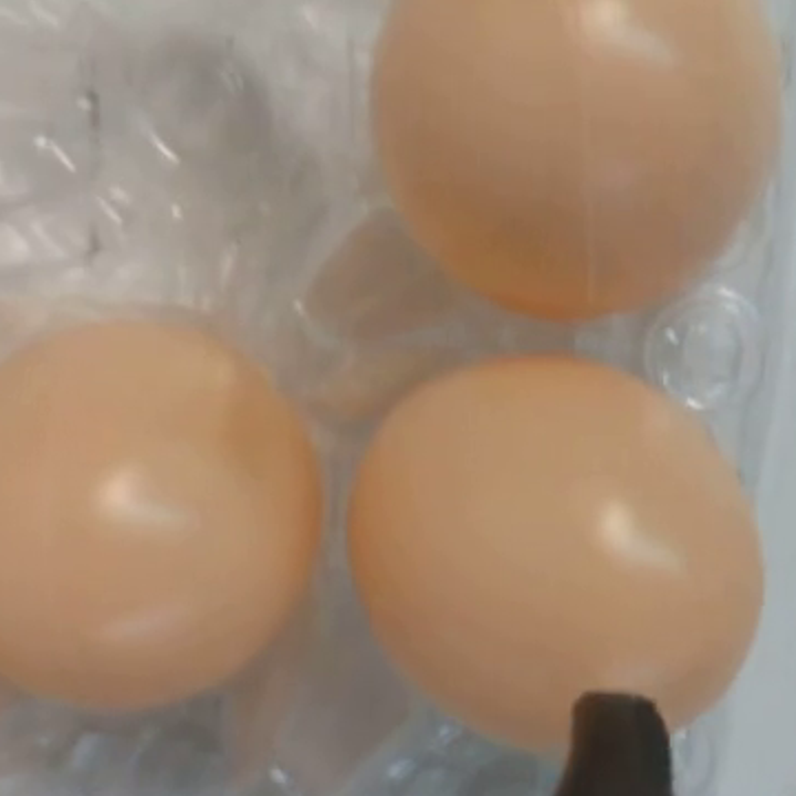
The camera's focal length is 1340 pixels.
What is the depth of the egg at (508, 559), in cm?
15.2
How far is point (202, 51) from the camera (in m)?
0.176
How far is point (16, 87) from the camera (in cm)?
17.6
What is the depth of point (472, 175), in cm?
13.1
